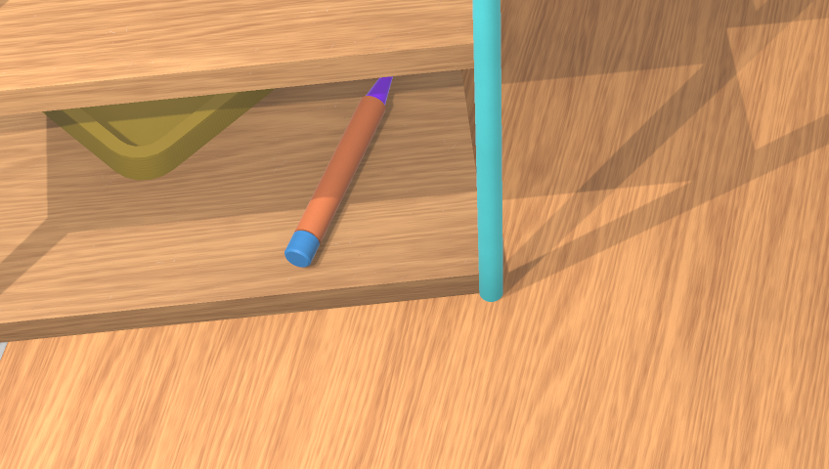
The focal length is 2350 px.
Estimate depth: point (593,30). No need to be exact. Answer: 125 cm
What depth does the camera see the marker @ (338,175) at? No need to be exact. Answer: 116 cm
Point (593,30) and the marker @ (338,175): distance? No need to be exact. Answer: 18 cm
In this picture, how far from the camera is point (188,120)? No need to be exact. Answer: 118 cm
